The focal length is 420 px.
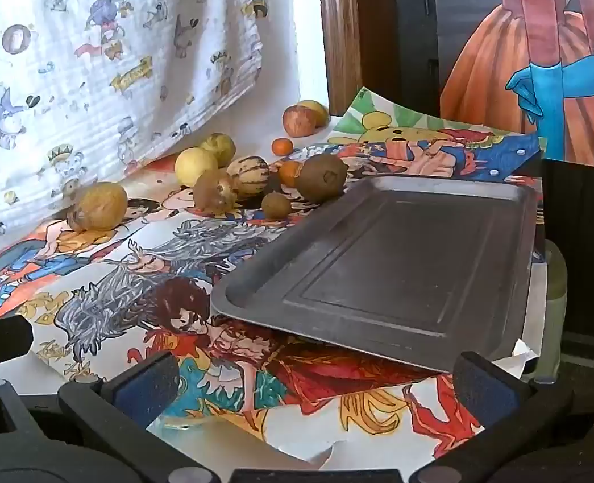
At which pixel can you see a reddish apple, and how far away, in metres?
[300, 120], 0.752 metres

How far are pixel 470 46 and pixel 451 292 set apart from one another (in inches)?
30.46

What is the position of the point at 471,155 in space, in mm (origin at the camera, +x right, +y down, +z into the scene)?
(220, -110, 500)

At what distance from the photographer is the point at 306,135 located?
2.519 feet

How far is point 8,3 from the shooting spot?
33.0 centimetres

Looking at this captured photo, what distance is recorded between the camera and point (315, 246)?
36.8cm

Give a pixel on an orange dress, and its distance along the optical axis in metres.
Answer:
[567,32], 0.688 metres

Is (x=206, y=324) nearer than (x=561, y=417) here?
No

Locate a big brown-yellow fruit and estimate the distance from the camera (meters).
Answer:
(102, 206), 0.426 meters

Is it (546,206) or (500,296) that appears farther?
(546,206)

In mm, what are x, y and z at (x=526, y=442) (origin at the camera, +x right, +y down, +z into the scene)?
(39, 34, 59)

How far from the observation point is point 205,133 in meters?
0.669

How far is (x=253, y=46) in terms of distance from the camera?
0.681 meters

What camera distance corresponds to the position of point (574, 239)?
87.1 centimetres

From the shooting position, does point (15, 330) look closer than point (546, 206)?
Yes

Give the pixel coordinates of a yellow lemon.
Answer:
[196,165]

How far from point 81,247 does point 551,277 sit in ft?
2.611

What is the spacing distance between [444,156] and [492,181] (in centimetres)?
10.5

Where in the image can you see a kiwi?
(321, 178)

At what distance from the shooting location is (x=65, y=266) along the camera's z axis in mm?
373

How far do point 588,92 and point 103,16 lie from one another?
2.995ft

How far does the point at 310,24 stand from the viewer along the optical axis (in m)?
0.786

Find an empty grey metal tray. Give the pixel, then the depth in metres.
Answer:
[397, 259], 0.333 metres
